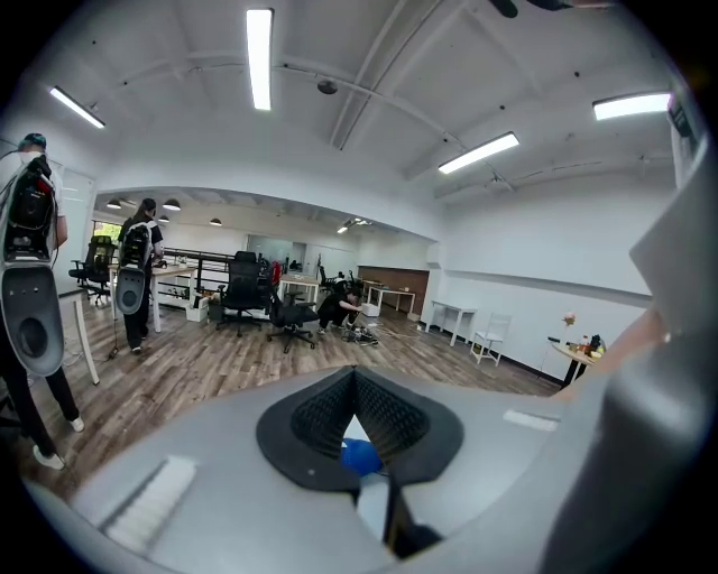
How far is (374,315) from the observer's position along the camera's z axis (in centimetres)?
445.1

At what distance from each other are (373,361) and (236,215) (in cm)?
580.2

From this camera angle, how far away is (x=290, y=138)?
2354mm

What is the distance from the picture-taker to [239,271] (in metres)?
2.314

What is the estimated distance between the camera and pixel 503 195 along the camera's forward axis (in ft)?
8.189

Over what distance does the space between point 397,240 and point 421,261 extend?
1.438m

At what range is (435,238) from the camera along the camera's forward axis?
379.7 centimetres

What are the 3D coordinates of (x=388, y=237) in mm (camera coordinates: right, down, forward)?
(1279, -1784, 6180)

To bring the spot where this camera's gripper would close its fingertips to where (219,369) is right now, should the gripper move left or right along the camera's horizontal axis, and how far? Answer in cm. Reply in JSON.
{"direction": "left", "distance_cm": 131.0}

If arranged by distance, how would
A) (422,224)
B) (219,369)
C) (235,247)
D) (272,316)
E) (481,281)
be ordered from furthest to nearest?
(235,247), (422,224), (481,281), (272,316), (219,369)

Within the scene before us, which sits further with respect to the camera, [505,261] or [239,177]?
[505,261]

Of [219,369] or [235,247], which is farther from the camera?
[235,247]

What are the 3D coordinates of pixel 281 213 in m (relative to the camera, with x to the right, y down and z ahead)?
(-2.373, -2.282, 4.964)

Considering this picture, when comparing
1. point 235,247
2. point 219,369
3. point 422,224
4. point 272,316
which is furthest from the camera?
point 235,247

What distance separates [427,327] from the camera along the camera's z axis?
370.8 centimetres

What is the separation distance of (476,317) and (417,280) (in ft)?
6.987

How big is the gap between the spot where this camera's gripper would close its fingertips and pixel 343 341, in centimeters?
260.4

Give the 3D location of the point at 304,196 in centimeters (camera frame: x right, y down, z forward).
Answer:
(-85.2, -149.0, 262.5)

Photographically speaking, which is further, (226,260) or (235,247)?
(235,247)

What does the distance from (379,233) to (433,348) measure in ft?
15.870

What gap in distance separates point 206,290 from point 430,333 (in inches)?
181.93

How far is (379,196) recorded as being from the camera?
3176 millimetres

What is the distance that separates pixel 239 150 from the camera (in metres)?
2.083

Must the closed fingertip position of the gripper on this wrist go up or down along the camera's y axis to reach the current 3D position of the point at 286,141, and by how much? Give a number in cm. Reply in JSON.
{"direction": "up", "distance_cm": 258.4}

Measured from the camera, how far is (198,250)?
451.0 cm

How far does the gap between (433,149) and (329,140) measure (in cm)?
193.1

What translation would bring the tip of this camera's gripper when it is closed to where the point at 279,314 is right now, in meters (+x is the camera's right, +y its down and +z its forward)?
(-0.881, 0.301, 1.752)
